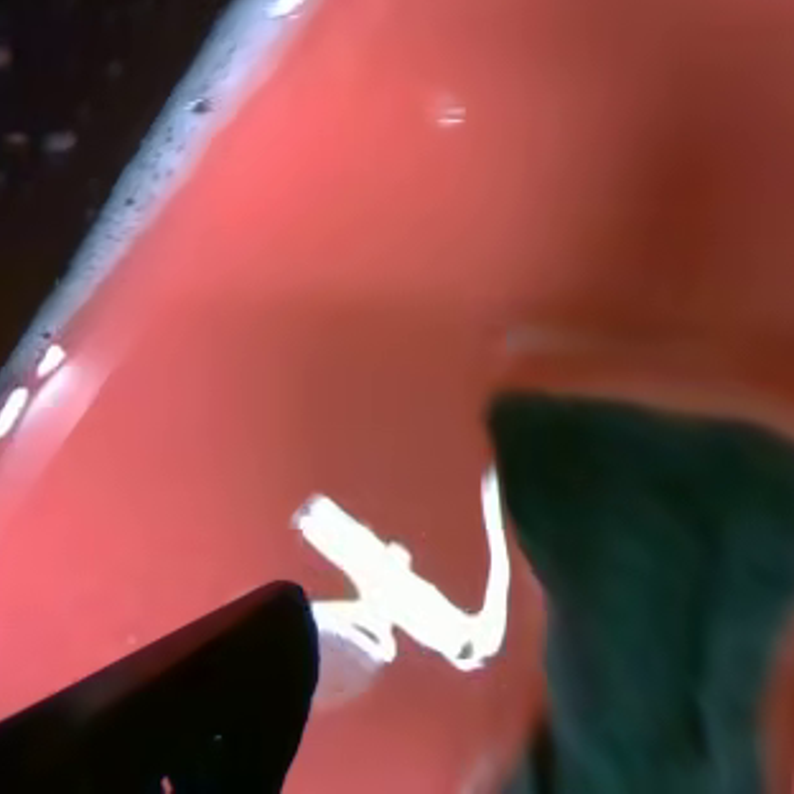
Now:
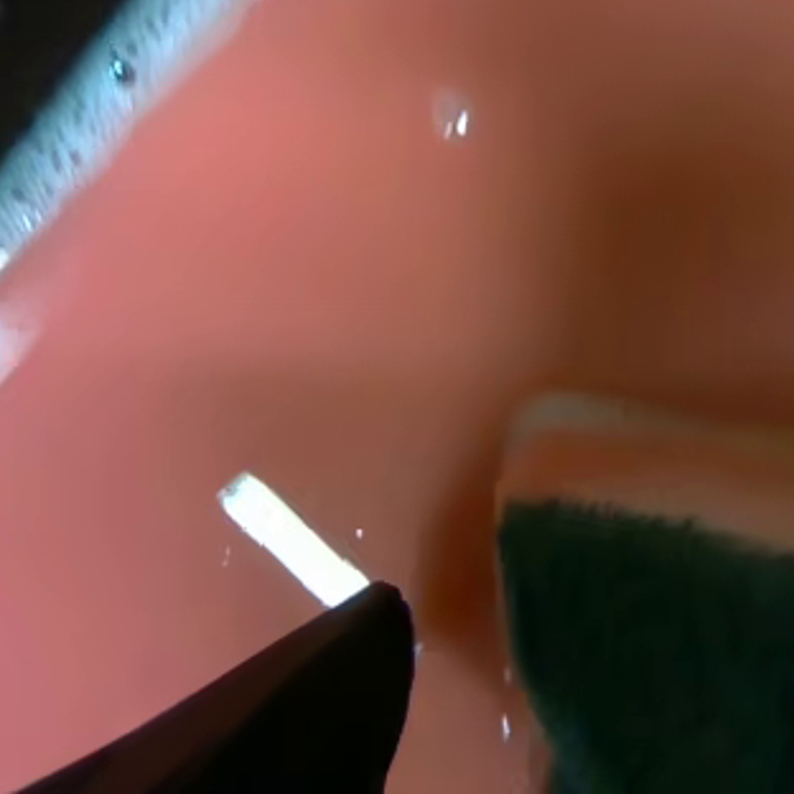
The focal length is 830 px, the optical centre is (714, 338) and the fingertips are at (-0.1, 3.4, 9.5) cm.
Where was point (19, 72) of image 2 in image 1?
[129, 112]
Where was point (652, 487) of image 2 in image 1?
[603, 383]
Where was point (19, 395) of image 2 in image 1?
[144, 347]
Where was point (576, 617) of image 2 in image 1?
[549, 472]
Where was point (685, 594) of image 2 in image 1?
[629, 450]
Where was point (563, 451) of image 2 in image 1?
[540, 360]
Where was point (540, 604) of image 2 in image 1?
[523, 465]
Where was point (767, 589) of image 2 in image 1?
[677, 441]
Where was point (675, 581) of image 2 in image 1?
[620, 441]
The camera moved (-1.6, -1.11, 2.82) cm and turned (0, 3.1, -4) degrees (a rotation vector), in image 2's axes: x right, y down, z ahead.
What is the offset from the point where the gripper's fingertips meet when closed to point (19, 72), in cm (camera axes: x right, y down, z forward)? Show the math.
Same point in image 1: (129, 112)
Lens distortion: small
Corrected for the turn = (129, 112) rotated by (0, -3.1, 4) degrees = (77, 59)
Disparity in x = 77 − 19 = 58 px
Pixels from centre = 77 − 714 = -637 px
Depth = (focal length × move right − pixels from centre × move ahead) / disparity = (830 × (-1.6) − (-637) × 2.82) / 58 = (-1328 − (-1796.34)) / 58 = 468.34 / 58 = 8.1 cm
Right of the camera = (x − centre x) × depth / focal length = (19 − 714) × 8.1 / 830 = -6.8 cm
Down from the camera = (y − centre y) × depth / focal length = (72 − 338) × 8.1 / 830 = -2.6 cm
Offset = (right, down, depth) − fingertips = (-6.8, -2.6, 8.1) − (-0.1, 3.4, 9.5) = (-6.7, -6.0, -1.4) cm
Between the fingers? no
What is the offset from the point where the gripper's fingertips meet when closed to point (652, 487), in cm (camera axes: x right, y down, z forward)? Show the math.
Same point in image 1: (603, 383)
Lens distortion: small
Corrected for the turn = (603, 383) rotated by (0, -3.1, 4) degrees = (554, 374)
Disparity in y = 374 − 487 = -113 px
Pixels from centre = 374 − 338 = 36 px
Depth = (focal length × move down − pixels from centre × move ahead) / disparity = (830 × (-1.11) − 36 × 2.82) / (-113) = (-921.3 − 101.52) / (-113) = -1022.82 / (-113) = 9.1 cm
Right of the camera = (x − centre x) × depth / focal length = (652 − 714) × 9.1 / 830 = -0.7 cm
Down from the camera = (y − centre y) × depth / focal length = (487 − 338) × 9.1 / 830 = 1.6 cm
Offset = (right, down, depth) − fingertips = (-0.7, 1.6, 9.1) − (-0.1, 3.4, 9.5) = (-0.6, -1.8, -0.4) cm
Between the fingers? maybe
